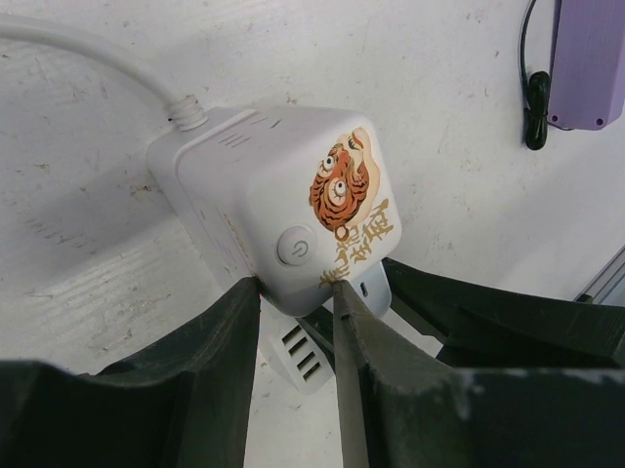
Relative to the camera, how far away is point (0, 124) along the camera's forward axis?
0.497ft

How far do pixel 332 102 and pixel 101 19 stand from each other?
0.12 metres

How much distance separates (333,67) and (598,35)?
24.9 cm

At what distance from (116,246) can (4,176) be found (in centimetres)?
5.0

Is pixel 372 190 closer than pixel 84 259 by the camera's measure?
Yes

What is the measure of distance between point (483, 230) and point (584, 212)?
212 millimetres

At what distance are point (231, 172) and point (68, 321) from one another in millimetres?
114

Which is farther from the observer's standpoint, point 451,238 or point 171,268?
point 451,238

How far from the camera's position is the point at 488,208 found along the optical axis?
36.6cm

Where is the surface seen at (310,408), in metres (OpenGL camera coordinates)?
(-0.002, -0.120, -0.289)

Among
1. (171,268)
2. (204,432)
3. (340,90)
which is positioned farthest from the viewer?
(340,90)

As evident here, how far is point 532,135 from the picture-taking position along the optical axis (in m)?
0.36

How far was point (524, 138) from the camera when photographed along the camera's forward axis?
37.3 cm

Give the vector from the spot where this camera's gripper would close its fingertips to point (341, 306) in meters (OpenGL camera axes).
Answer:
(0.014, -0.001, 0.033)

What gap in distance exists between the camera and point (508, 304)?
0.568 ft

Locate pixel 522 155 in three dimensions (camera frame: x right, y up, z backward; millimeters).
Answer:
(188, 70, -378)

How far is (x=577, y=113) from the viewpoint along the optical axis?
0.36 metres

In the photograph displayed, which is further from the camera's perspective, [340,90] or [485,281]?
[485,281]

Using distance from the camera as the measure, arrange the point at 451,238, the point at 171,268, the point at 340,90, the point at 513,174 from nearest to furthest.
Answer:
1. the point at 171,268
2. the point at 340,90
3. the point at 451,238
4. the point at 513,174

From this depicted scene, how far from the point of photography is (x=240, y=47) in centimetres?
19.9

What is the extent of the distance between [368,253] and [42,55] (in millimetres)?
140

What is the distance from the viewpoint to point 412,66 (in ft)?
0.88

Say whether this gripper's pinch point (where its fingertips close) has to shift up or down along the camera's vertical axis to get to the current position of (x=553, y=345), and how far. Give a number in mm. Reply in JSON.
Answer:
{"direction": "down", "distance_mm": 22}

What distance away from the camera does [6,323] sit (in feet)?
0.55

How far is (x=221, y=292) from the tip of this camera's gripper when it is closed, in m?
0.09

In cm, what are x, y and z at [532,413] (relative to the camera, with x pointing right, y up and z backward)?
(1.7, -1.4, -3.1)

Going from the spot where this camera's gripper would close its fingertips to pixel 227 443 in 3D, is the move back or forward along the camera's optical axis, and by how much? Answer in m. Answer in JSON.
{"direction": "back", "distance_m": 0.059}
